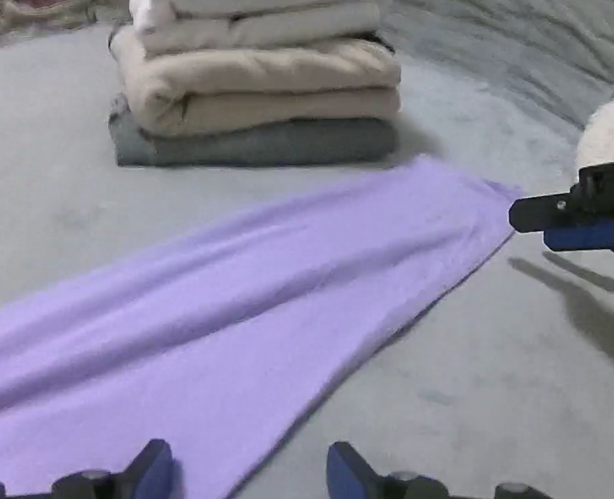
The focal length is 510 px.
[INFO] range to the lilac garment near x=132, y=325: 194 mm.
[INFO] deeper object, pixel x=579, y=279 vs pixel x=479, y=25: Pixel x=479, y=25.
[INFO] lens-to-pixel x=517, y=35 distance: 621 mm.
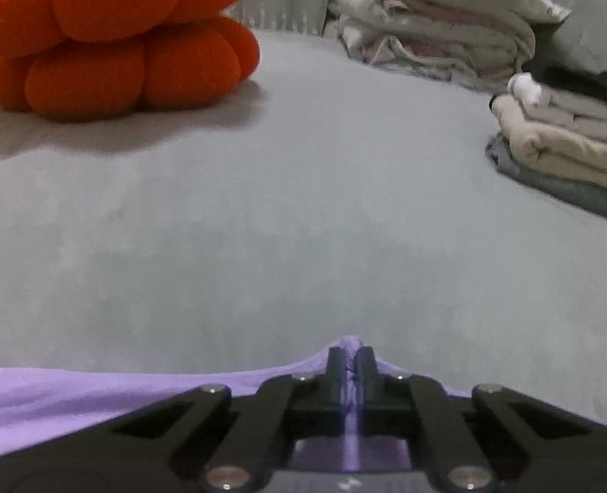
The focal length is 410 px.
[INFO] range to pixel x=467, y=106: 735 mm.
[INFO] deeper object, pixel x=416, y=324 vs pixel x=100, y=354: Pixel x=416, y=324.
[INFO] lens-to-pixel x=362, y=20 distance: 906 mm.
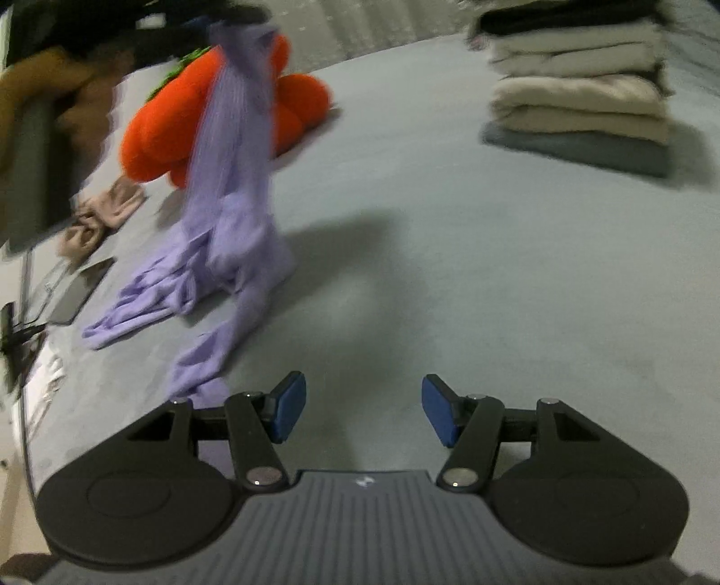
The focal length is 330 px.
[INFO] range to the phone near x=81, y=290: 511 mm.
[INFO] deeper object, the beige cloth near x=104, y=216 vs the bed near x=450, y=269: The beige cloth.
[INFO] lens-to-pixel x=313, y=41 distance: 1812 mm.
